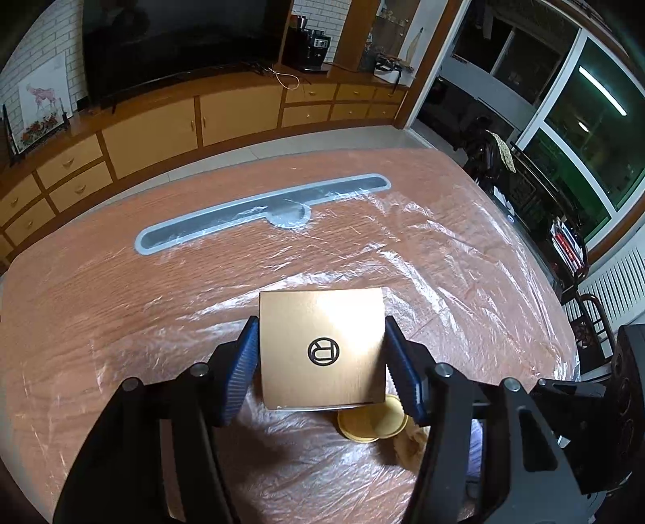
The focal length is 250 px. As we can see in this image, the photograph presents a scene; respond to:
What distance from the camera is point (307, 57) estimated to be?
124.2cm

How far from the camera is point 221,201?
202 millimetres

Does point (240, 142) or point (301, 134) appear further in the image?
point (301, 134)

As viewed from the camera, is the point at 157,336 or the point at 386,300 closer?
the point at 157,336

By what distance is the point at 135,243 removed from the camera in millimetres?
162

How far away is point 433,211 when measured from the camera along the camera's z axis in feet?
0.87

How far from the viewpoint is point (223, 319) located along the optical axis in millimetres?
152

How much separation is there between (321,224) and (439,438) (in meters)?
0.19

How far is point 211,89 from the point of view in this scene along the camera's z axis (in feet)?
3.25

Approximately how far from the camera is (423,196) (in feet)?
0.91

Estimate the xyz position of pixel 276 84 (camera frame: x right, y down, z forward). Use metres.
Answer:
(-0.268, -1.090, 1.199)

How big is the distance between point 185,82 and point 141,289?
1548 millimetres

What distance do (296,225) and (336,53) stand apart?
2408 mm

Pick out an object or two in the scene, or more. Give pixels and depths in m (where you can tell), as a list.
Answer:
- pale wad (409,437)
- yellow cap (373,421)
- gold box (321,347): 0.100 m

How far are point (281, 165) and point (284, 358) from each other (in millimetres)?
207

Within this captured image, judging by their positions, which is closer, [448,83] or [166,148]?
[166,148]

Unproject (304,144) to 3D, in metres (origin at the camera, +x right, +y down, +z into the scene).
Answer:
(-0.110, -0.851, 1.618)

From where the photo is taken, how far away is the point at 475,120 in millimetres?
2161
